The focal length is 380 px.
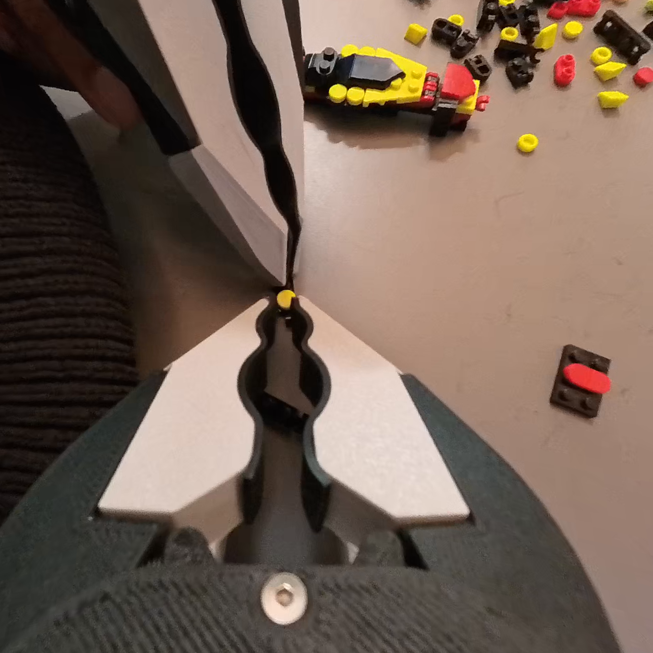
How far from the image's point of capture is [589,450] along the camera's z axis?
154mm

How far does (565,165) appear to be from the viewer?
0.19m

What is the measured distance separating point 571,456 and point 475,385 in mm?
41

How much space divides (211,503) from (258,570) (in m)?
0.02

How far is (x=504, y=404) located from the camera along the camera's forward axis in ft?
0.51

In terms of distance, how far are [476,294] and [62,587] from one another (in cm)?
16.3

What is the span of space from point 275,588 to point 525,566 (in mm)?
37

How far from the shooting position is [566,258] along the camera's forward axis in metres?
0.18

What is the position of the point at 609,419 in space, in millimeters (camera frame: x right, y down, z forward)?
(106, 36, 158)

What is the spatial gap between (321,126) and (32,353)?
0.518ft

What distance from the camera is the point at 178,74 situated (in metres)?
0.10

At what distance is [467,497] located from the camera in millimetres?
69

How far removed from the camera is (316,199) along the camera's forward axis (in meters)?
0.18

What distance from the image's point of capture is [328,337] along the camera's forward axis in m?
0.11

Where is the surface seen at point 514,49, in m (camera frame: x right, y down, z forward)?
(0.090, -0.135, 0.201)

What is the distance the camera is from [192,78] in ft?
0.33

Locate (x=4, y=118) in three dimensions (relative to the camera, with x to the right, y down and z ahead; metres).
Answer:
(-0.102, -0.065, 0.111)
